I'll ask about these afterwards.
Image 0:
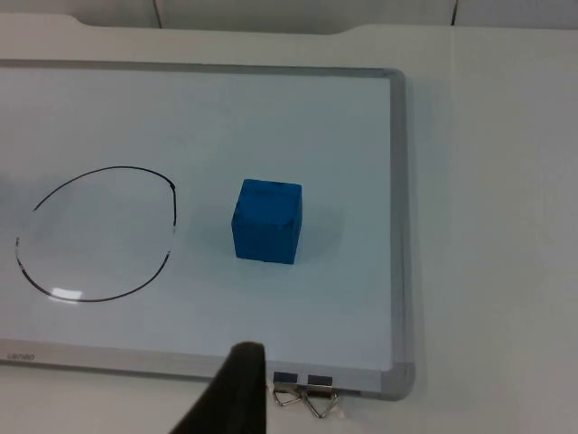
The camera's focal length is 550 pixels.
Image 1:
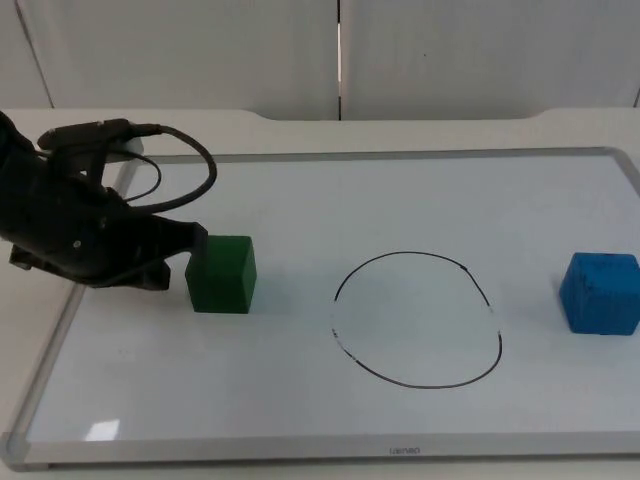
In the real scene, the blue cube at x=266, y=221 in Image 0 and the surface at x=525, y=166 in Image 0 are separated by 272 millimetres, point to point.
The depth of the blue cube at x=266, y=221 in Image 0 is 426 millimetres.
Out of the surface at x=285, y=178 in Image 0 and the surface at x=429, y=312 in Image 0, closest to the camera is the surface at x=429, y=312 in Image 0.
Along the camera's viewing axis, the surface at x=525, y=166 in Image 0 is 533 millimetres out.
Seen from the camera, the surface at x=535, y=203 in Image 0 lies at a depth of 501 millimetres.
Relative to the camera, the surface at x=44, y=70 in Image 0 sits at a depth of 670 millimetres.
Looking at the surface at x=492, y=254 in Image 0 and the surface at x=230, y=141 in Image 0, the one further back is the surface at x=230, y=141 in Image 0.
